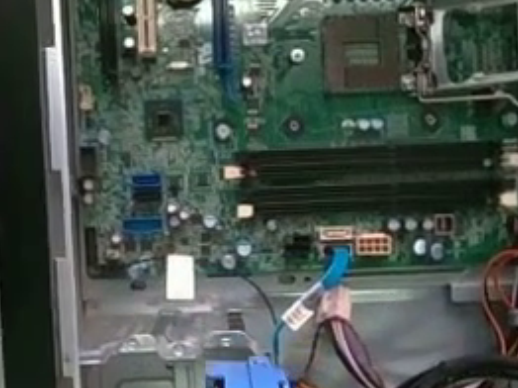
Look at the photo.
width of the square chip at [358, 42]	42 mm
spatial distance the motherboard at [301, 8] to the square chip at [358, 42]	36 mm
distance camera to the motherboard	424 mm
